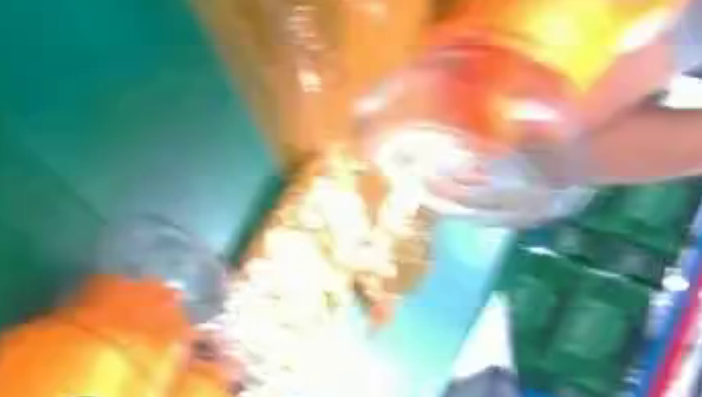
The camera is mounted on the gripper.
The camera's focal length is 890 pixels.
what depth is point [285, 35] at
Answer in cm. No need to be exact. Reply in plain English.

Point [285, 35] sits 43 cm from the camera.

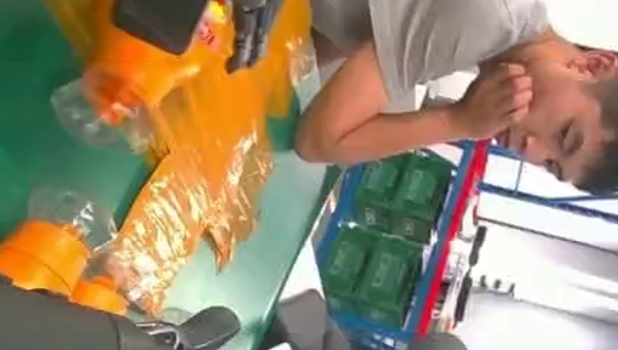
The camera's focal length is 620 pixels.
what depth is point [320, 56] at
Answer in cm. No need to be exact. Reply in plain English.

Point [320, 56] sits 91 cm from the camera.

